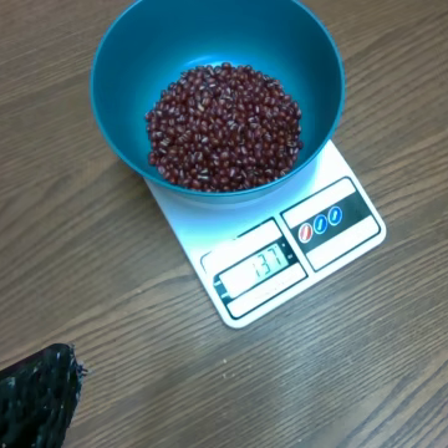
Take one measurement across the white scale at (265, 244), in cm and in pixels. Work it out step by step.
True span ~ 15.0 cm
Edges: (189, 258), (349, 169)
Apparent span = sqrt((349 - 189)**2 + (258 - 169)**2) = 183 px
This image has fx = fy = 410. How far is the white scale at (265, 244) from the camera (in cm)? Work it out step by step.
Depth = focal length * true span / apparent span = 410 * 15.0 / 183 = 33.6 cm
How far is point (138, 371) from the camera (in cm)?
30.6
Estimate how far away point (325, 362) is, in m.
0.316
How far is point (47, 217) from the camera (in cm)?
33.6
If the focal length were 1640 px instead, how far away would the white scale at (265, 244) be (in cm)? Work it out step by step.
Depth = focal length * true span / apparent span = 1640 * 15.0 / 183 = 134.4 cm
